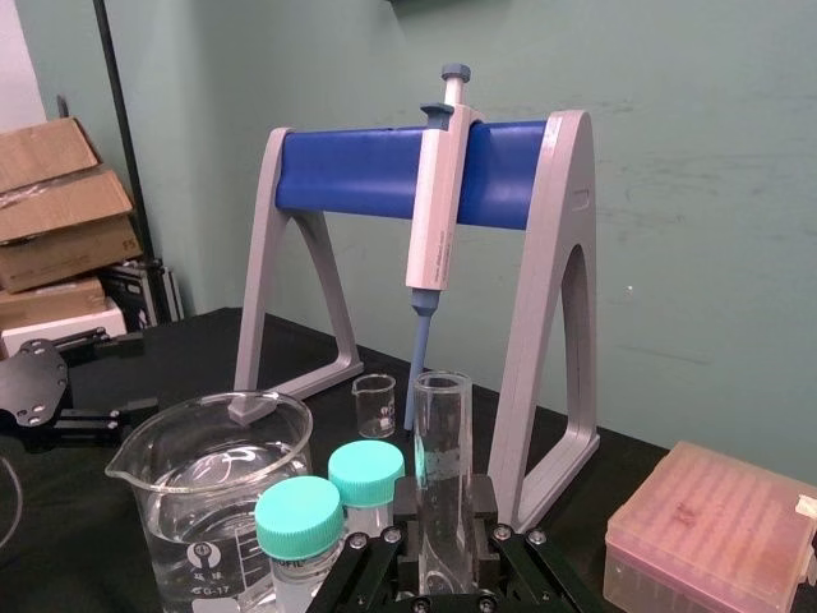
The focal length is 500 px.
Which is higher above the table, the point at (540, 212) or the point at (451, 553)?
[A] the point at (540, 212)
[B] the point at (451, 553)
A
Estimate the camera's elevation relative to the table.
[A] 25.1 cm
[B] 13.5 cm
A
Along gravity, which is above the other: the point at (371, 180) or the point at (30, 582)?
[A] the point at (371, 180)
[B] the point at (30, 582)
A
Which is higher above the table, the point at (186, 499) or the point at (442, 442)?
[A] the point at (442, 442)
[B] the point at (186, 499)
A
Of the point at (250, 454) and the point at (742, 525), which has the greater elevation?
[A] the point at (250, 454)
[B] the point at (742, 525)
A
